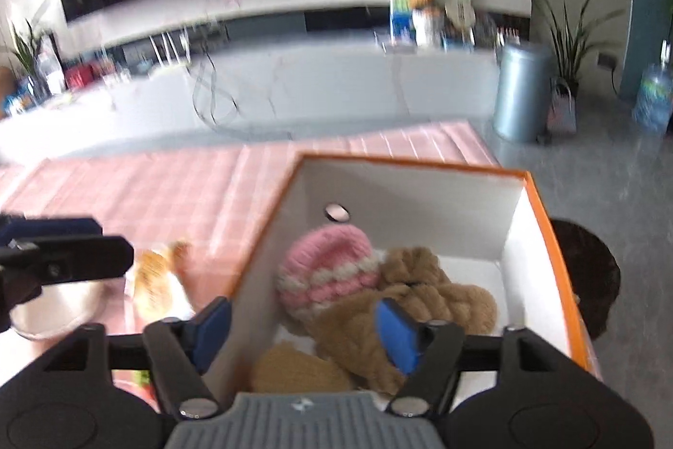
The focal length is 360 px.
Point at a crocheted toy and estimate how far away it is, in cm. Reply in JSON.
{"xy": [330, 264], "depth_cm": 28.7}
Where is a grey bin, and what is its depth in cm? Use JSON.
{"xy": [528, 67], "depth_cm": 110.6}
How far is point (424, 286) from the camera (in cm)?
26.9
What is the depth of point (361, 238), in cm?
28.3
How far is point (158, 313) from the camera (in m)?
0.312
